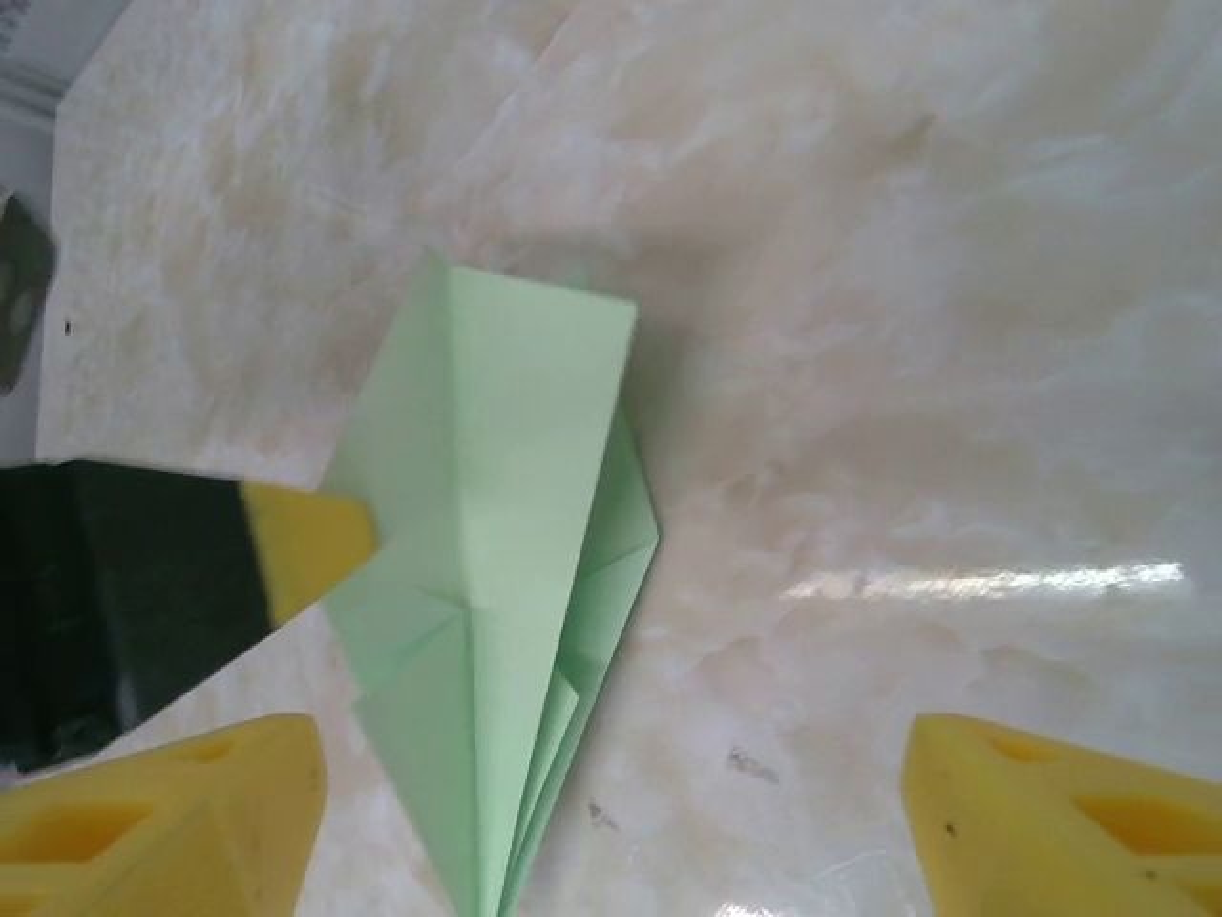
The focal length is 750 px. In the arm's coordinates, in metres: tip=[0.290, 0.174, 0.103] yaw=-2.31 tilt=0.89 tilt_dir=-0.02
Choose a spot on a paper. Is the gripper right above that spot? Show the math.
Paper: at (485, 449)
Going straight down, the gripper lands at: (881, 681)
Offset right in the image ≈ -0.087 m
Offset up in the image ≈ 0.058 m
Image right, in the arm's axes = (cos(yaw), sin(yaw)) = (cos(-2.31), sin(-2.31)) = (-0.674, -0.739)
Image up, in the arm's axes = (-sin(yaw), cos(yaw)) = (0.739, -0.674)
Move = offset right × image right + offset up × image up = -0.087 × (-0.674, -0.739) + 0.058 × (0.739, -0.674) = (0.102, 0.025) m
Goal = tip + move = (0.290, 0.174) + (0.102, 0.025) = (0.392, 0.199) m
Distance to move = √(0.102² + 0.025²) = 0.105 m
Lined up (within 0.02 m)? 0.105 ≥ 0.02, so no
